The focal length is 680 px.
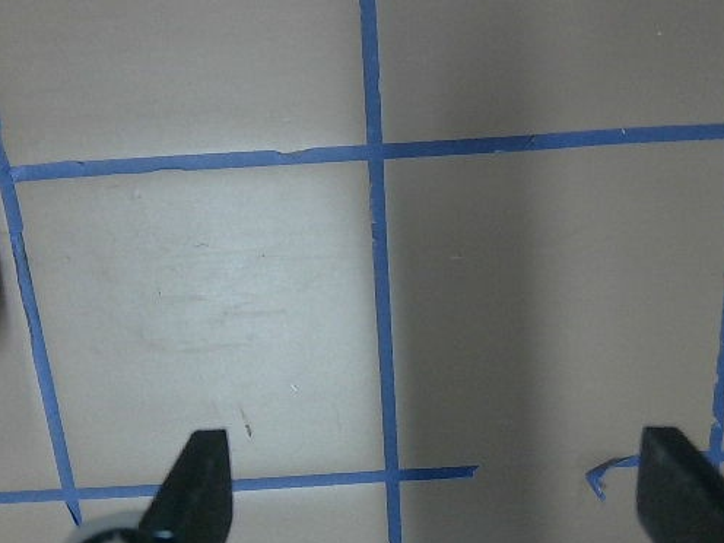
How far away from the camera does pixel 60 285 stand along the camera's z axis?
1.527 feet

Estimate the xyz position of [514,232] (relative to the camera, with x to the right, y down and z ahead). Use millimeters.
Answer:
(102, -26, 453)

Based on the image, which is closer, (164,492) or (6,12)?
(164,492)

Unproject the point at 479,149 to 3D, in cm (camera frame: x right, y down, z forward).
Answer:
(7.6, -7.9, 43.8)

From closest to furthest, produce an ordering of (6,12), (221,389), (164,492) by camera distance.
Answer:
(164,492) → (6,12) → (221,389)

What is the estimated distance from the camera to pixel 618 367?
47.8 cm

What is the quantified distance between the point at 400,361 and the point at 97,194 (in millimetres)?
230

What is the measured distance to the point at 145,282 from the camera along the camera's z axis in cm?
46.4

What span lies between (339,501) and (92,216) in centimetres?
26.7

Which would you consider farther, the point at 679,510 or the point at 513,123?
the point at 513,123

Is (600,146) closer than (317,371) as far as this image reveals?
Yes

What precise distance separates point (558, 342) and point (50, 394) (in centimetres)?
35.9

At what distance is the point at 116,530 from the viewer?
0.343ft

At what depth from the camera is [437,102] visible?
43.1cm

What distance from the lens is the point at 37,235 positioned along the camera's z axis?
456 mm

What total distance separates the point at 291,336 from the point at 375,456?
0.11 metres

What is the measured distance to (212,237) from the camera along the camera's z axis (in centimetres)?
45.6

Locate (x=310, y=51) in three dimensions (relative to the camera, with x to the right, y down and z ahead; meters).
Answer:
(-0.032, -0.136, 0.424)

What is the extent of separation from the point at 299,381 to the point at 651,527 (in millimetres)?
363

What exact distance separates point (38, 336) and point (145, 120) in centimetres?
16.9

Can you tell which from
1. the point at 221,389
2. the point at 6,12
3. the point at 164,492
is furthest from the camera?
the point at 221,389

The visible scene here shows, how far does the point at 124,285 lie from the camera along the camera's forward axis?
465mm

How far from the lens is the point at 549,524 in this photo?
513mm
